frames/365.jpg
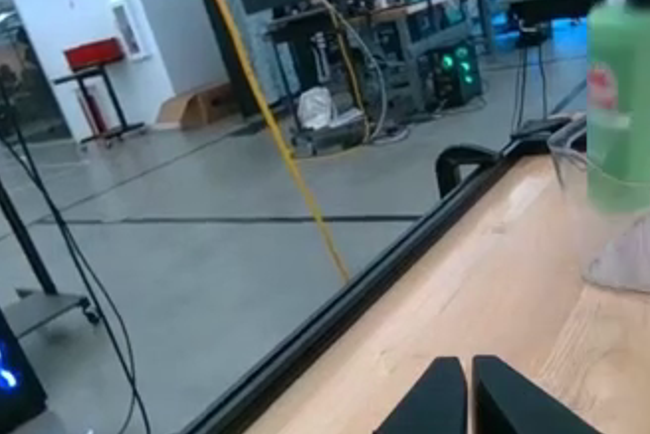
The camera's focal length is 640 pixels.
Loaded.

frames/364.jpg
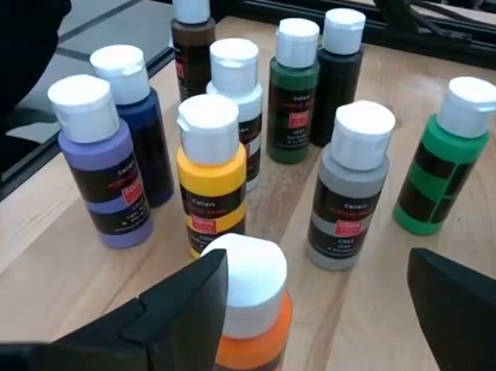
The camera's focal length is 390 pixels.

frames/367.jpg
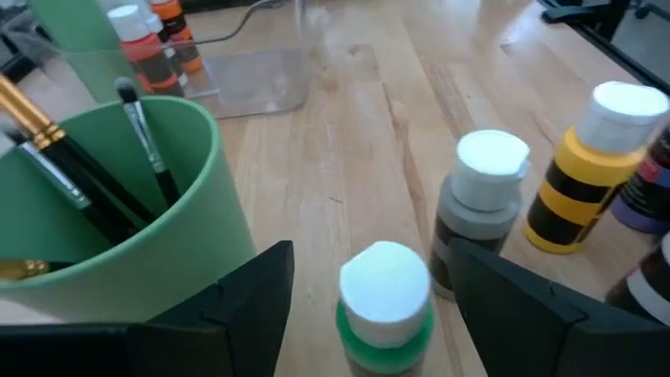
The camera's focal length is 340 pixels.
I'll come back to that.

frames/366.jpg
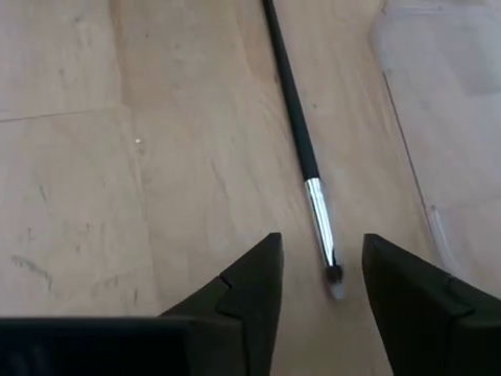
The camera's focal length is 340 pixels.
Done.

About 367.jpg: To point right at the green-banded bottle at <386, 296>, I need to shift 5mm right and 10mm down.
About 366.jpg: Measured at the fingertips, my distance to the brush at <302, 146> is 36mm.
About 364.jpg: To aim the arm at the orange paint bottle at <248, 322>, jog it 20mm left and 20mm down.
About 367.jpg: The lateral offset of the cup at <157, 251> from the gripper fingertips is 62mm left.
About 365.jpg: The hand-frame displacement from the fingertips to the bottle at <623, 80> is 126mm right, 29mm up and 316mm forward.
